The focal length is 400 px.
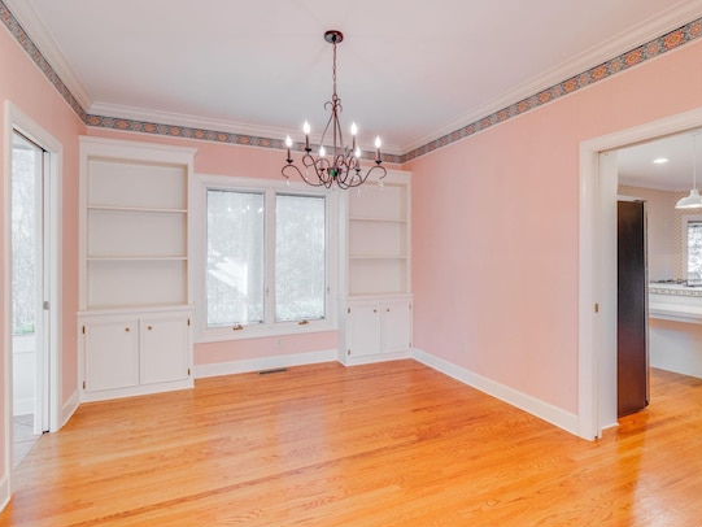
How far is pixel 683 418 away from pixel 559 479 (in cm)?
165

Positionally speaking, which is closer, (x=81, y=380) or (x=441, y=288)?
(x=81, y=380)

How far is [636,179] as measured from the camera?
5.73m

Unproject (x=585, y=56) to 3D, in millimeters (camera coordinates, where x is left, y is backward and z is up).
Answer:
(-1650, -2706, 1450)

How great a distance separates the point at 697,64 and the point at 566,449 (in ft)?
8.25

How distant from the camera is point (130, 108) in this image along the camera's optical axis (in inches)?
156

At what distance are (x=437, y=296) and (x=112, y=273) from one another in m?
3.42

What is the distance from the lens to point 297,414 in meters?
3.37

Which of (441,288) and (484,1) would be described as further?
(441,288)

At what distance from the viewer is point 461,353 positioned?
13.8 ft

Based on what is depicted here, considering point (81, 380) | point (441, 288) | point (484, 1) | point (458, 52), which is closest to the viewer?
point (484, 1)

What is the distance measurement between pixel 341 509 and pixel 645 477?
1.85m

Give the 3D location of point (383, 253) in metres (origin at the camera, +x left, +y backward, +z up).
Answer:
(-0.44, -5.20, 0.13)

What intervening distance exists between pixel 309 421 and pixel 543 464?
5.73 ft

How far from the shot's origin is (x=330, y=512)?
209cm

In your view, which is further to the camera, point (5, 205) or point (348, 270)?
point (348, 270)

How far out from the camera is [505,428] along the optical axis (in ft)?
9.90

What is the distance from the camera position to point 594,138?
2732 mm

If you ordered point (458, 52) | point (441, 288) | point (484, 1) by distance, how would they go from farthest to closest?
point (441, 288), point (458, 52), point (484, 1)

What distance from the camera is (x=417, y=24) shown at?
8.00 feet

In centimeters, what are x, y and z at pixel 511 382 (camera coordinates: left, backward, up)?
(-146, -351, -108)

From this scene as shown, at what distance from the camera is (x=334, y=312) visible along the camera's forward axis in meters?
5.02

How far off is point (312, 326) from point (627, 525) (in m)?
3.58
